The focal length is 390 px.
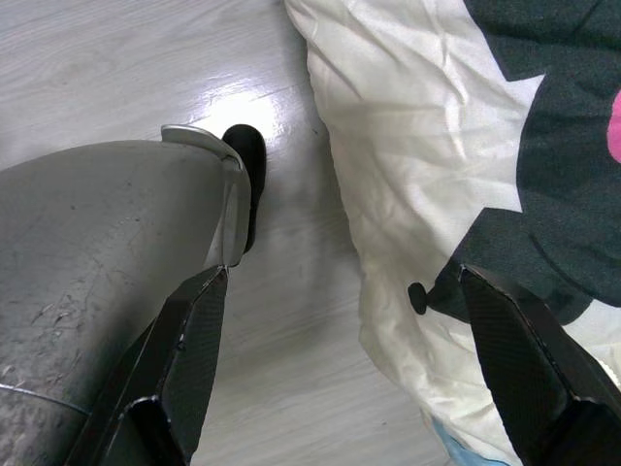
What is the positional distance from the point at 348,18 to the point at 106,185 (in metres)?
0.131

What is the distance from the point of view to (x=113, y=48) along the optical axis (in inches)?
21.67

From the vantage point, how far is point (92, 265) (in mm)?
99

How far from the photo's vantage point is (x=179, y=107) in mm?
571

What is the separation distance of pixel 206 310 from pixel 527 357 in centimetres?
6.8

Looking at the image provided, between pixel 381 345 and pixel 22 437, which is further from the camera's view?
pixel 381 345

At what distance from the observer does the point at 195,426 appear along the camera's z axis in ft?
0.257

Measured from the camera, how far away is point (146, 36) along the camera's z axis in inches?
21.83

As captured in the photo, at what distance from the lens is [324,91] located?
219mm

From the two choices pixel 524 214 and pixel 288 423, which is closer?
pixel 524 214

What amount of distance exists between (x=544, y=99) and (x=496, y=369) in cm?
11.0

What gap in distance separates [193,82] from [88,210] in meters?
0.509

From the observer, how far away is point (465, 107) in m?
0.160

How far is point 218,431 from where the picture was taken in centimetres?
70.1

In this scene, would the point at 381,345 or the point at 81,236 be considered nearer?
the point at 81,236

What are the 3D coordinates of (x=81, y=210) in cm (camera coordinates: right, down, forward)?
(-6.7, -0.5, 11.4)

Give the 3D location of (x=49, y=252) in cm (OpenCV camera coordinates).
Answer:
(-6.4, 0.6, 9.6)

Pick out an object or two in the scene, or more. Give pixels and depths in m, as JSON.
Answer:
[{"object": "printed cartoon quilt", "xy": [466, 147], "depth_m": 0.163}]
